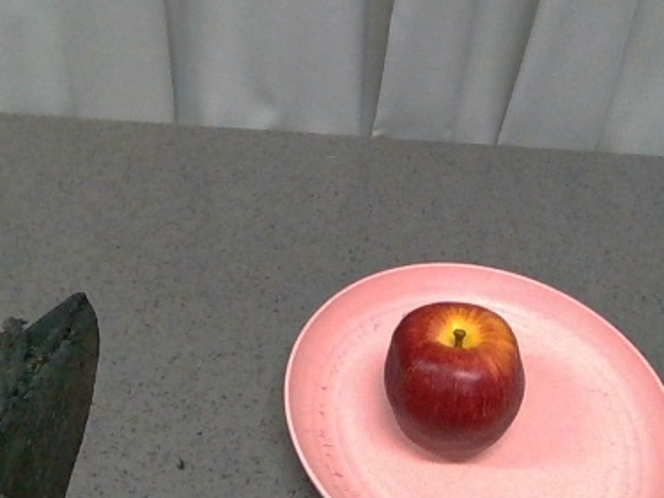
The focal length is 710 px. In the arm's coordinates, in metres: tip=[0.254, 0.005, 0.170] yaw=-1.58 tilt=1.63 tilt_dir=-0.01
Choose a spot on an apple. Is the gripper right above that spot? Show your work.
Apple: at (455, 376)
Where the gripper would land: below the image
Error right in the image ≈ 0.064 m
Error up in the image ≈ 0.196 m
Image right, in the arm's axes = (cos(yaw), sin(yaw)) = (cos(-1.58), sin(-1.58)) = (-0.009, -1.000)
Image up, in the arm's axes = (-sin(yaw), cos(yaw)) = (1.000, -0.009)
Move = error right × image right + error up × image up = 0.064 × (-0.009, -1.000) + 0.196 × (1.000, -0.009) = (0.195, -0.066) m
Goal = tip + move = (0.254, 0.005) + (0.195, -0.066) = (0.449, -0.061) m
Distance to move = √(0.195² + (-0.066)²) = 0.206 m
Lined up (within 0.02 m)? 0.206 ≥ 0.02, so no
